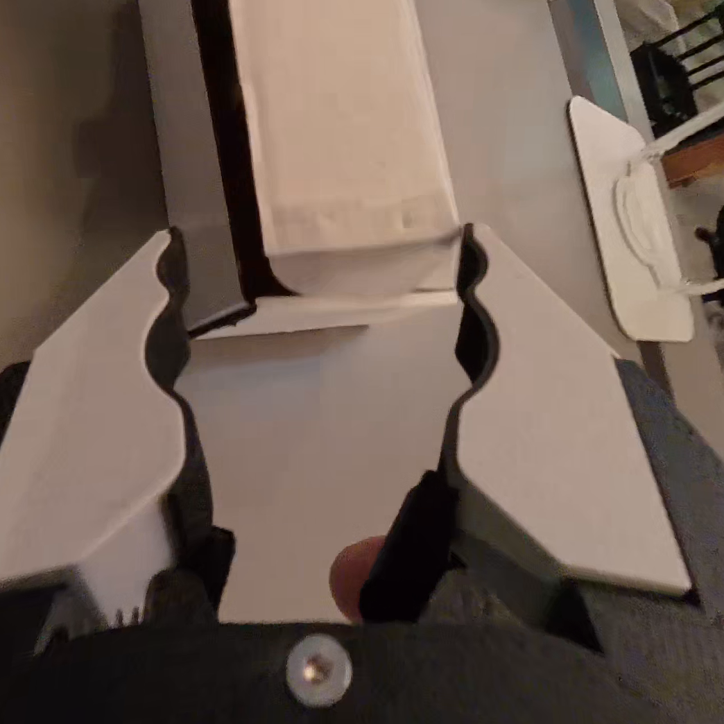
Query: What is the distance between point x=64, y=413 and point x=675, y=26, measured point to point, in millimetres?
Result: Roughly 4833 millimetres.
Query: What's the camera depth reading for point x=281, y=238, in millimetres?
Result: Close to 127 millimetres.
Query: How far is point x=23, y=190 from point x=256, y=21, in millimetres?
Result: That's roughly 109 millimetres.
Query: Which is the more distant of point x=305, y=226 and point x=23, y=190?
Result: Farther: point x=23, y=190
